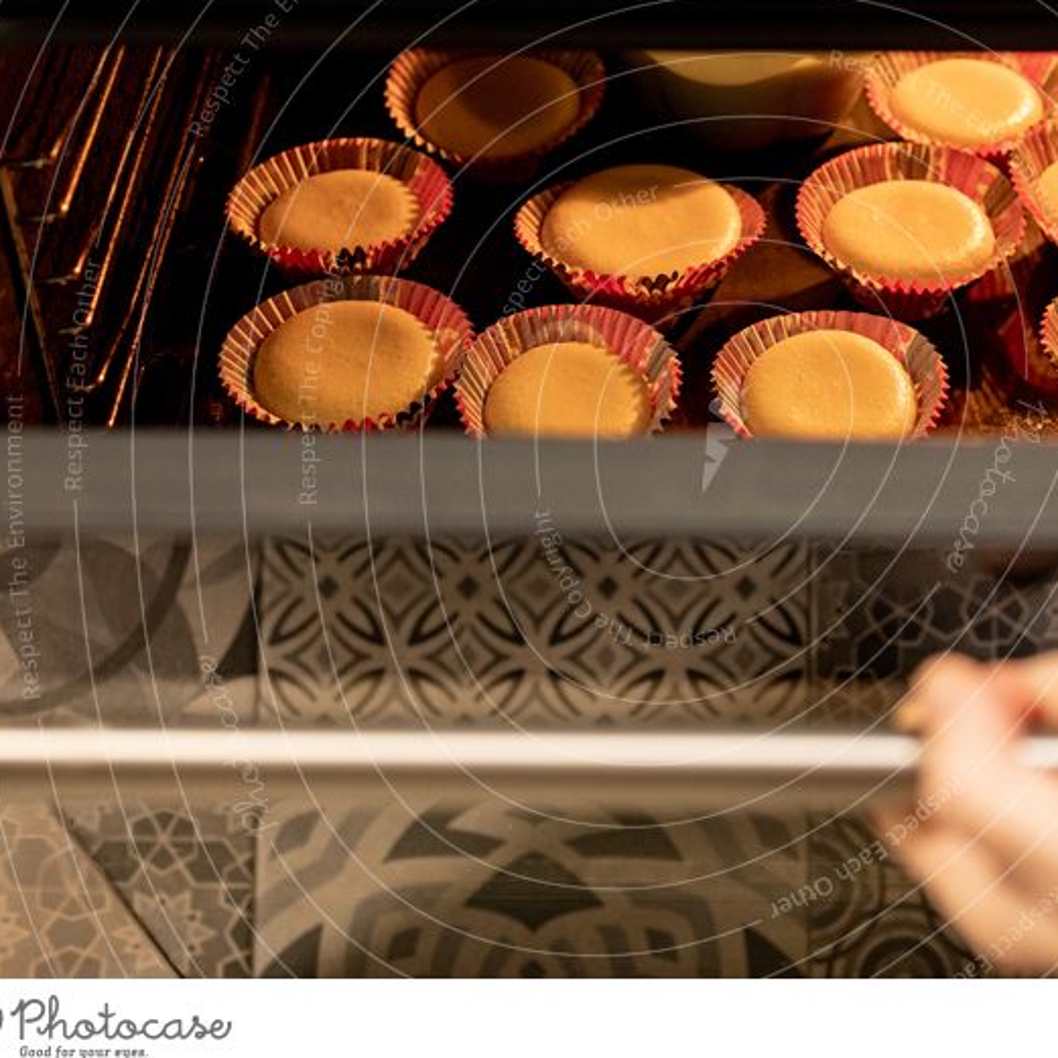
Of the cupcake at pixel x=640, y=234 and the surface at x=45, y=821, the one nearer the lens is the surface at x=45, y=821.
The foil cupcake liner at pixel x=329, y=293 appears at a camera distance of 62.1 centimetres.
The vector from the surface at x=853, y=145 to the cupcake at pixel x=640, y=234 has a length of 7.4 centimetres.
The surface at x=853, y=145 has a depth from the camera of 65.4 centimetres.
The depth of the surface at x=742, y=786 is 45.9 centimetres.
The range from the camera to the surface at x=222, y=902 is 46.5 centimetres.
